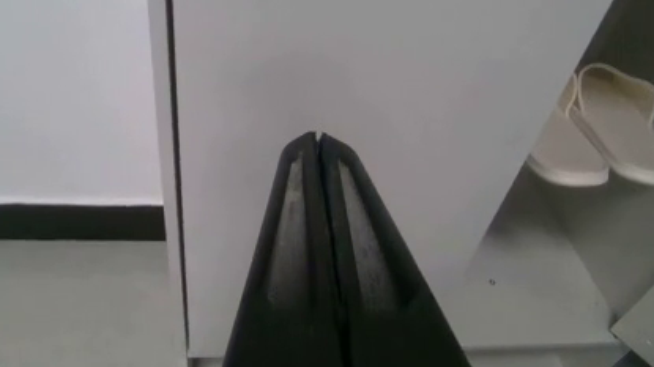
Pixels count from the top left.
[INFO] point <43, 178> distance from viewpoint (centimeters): 64
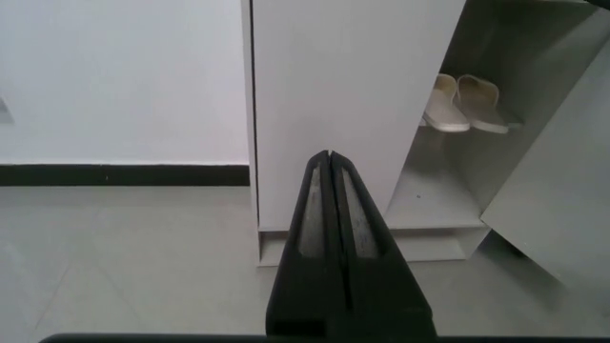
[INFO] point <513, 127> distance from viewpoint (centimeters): 54
